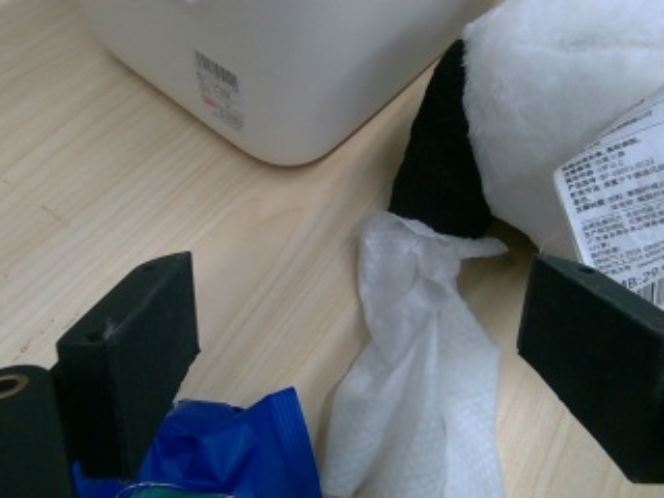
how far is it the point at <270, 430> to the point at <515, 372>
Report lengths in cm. Just about 11.8 cm.
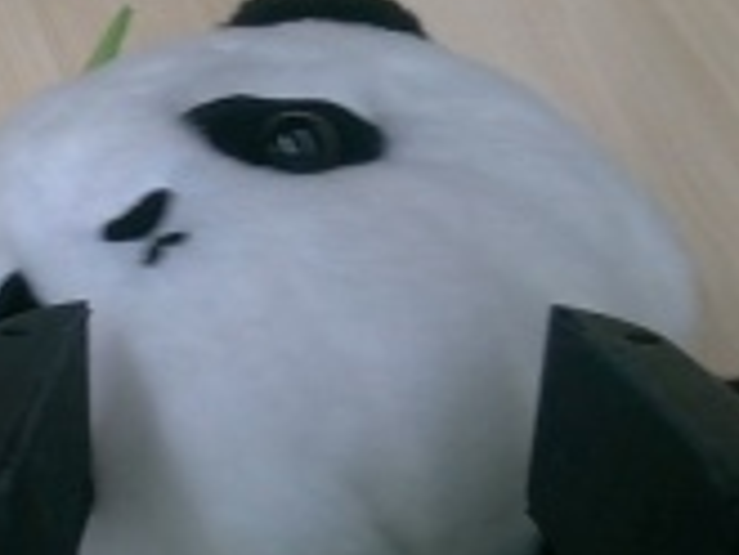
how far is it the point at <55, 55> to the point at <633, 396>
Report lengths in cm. Just about 19.3 cm.
